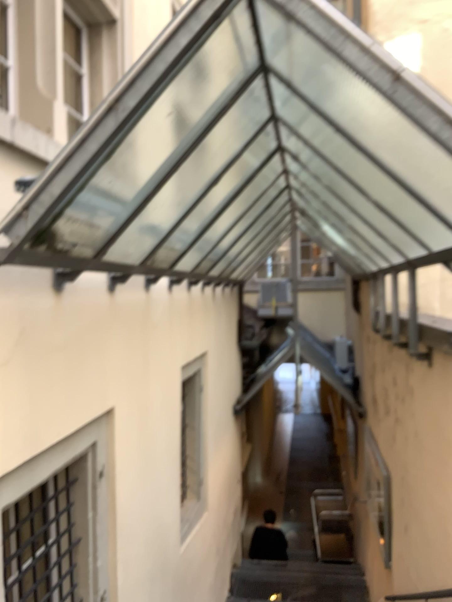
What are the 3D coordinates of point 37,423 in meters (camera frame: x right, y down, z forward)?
(-0.76, 0.50, 2.05)

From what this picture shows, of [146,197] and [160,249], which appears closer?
[146,197]

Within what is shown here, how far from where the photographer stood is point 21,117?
232 cm

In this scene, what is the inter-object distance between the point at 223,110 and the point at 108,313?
49.6 inches

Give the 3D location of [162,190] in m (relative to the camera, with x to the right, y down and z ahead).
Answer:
(-0.29, -0.50, 2.32)

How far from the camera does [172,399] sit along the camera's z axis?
4.06 metres

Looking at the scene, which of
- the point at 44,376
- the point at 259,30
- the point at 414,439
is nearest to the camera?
the point at 259,30

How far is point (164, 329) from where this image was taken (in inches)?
153

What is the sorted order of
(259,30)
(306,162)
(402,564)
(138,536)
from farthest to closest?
(402,564) → (138,536) → (306,162) → (259,30)

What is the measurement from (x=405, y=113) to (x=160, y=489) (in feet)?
10.4

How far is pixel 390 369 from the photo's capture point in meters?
4.34

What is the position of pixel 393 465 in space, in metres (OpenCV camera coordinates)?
(1.42, 1.42, 4.35)

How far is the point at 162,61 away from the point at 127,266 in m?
1.30

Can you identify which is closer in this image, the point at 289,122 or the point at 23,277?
the point at 23,277

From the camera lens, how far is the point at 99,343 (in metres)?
2.65

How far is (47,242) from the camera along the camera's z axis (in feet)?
5.79

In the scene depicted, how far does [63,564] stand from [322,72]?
2.55 metres

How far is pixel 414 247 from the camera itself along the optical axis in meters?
2.86

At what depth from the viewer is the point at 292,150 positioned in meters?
2.91

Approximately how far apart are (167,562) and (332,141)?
3309 millimetres

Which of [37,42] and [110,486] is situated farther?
[110,486]

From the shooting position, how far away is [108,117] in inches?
60.7

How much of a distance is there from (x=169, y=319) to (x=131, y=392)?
972 mm
